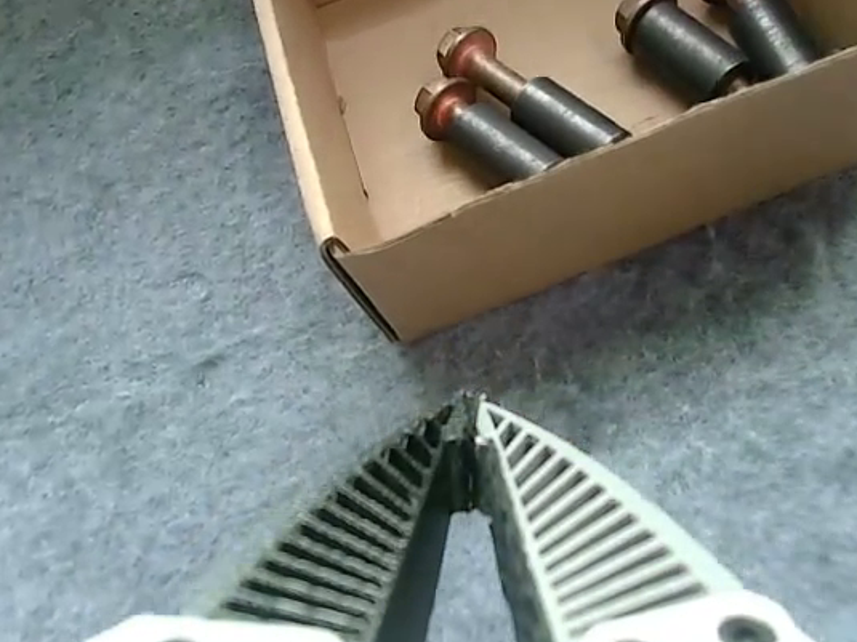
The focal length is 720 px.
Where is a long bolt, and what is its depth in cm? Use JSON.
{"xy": [550, 111], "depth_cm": 20.5}
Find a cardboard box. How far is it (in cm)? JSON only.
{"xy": [358, 2], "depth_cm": 26.9}
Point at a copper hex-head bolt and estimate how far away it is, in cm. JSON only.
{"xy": [468, 50], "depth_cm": 22.7}
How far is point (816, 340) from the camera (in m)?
0.18
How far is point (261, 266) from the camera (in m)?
0.22
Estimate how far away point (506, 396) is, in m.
0.18
